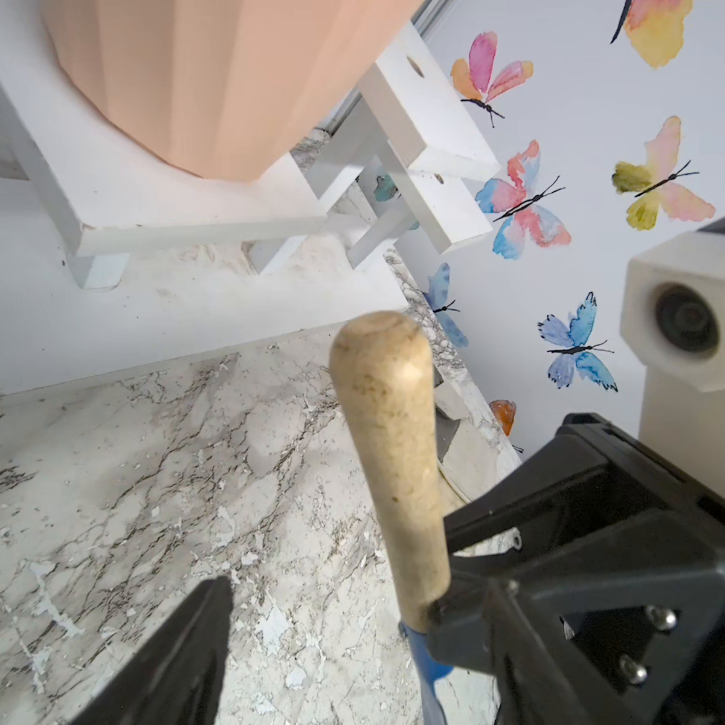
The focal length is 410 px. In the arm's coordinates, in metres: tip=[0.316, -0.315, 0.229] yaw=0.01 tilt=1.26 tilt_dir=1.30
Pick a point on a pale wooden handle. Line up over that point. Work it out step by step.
Pale wooden handle: pixel (373, 341)
Spot straight below the gripper: (105, 673)
Error right in the image ≈ -0.032 m (as if seen from straight overhead; perspective puts the point's pixel right of the landing spot)
Error up in the image ≈ 0.027 m
Image right, in the arm's axes = (cos(yaw), sin(yaw)) = (cos(0.01), sin(0.01)) = (1.000, 0.010)
Image up, in the arm's axes = (-sin(yaw), cos(yaw)) = (-0.010, 1.000)
Move = error right * image right + error up * image up = -0.032 * (1.000, 0.010) + 0.027 * (-0.010, 1.000) = (-0.032, 0.027) m
Target = tip + move = (0.316, -0.315) + (-0.032, 0.027) = (0.284, -0.288) m
Distance to move = sqrt((-0.032)^2 + 0.027^2) = 0.042 m
Lined up already (within 0.02 m)? 0.042 >= 0.02, so no
